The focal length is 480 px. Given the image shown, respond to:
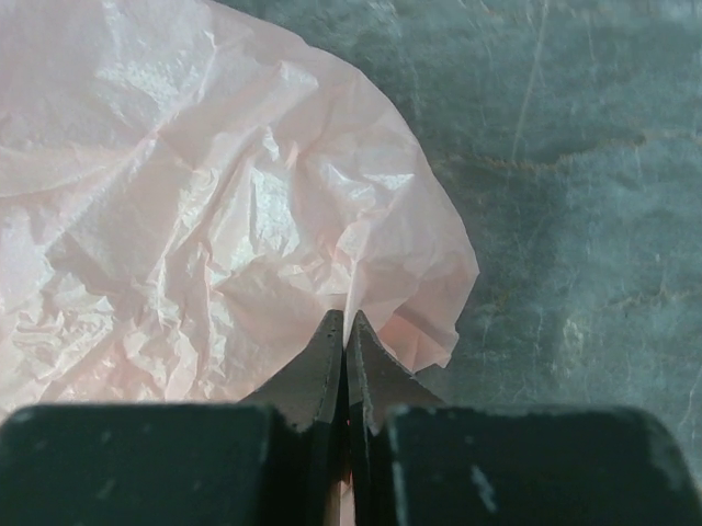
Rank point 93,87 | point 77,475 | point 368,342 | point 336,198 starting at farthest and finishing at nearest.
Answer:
point 93,87 > point 336,198 > point 368,342 > point 77,475

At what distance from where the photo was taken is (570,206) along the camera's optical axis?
7.15 inches

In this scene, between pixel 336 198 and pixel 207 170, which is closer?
pixel 336 198

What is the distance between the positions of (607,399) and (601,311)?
1.29 inches

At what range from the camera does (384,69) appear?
0.21 metres

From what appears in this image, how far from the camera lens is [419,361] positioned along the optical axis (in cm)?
17.1

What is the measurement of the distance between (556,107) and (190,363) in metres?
0.17

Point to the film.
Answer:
[161, 218]

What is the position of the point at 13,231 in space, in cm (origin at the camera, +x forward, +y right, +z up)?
(22.0, -15.8, 1.5)

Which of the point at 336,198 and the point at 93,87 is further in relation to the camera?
the point at 93,87

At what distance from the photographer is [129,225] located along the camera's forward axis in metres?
0.20

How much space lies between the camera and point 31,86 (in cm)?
22.3

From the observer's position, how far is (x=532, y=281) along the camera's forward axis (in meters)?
0.19

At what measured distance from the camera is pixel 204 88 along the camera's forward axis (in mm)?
187

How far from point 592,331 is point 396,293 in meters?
0.08

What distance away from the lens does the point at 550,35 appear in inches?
7.28

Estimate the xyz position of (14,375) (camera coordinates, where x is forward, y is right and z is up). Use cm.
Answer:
(21.1, -15.2, -5.1)

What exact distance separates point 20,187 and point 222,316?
0.427 feet
